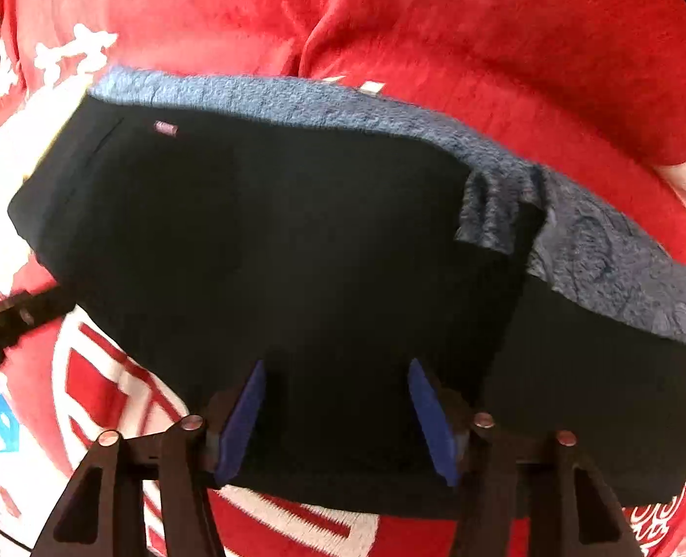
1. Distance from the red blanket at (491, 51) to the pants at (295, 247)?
Around 0.208 m
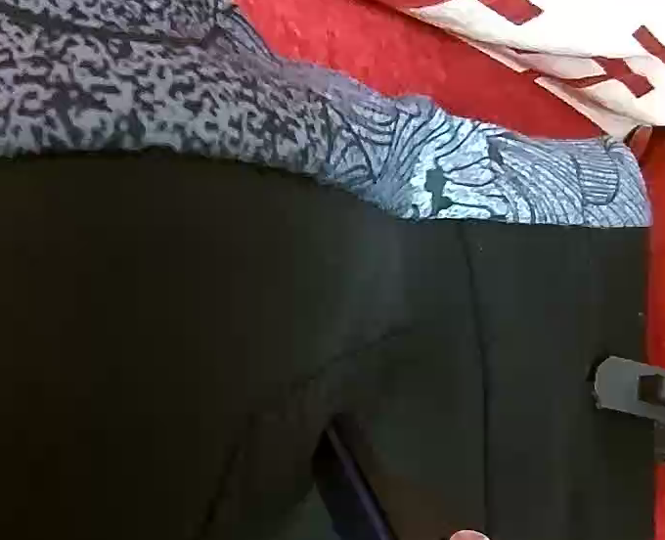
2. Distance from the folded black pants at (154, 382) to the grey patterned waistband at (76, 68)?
Around 0.047 m
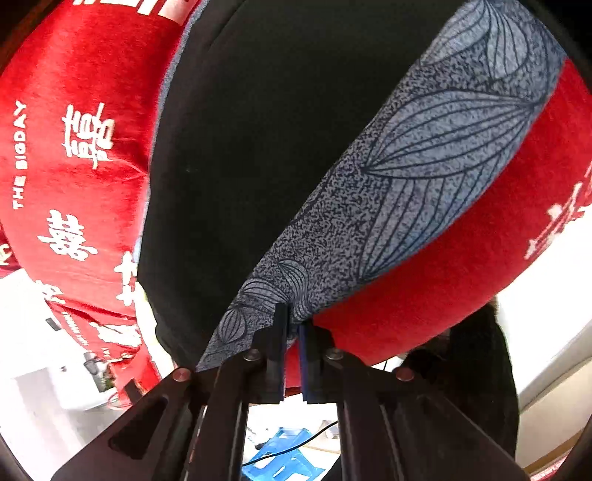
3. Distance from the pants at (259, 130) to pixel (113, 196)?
Around 0.535 m
